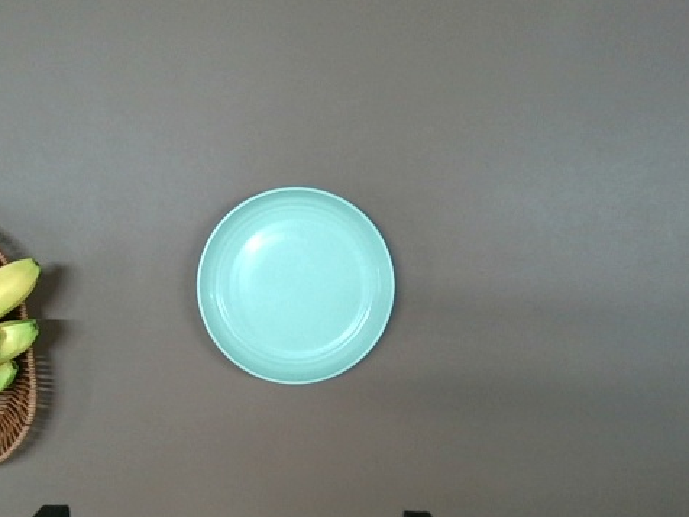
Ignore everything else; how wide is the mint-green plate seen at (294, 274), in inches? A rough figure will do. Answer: 8
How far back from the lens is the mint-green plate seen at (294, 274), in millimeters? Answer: 585
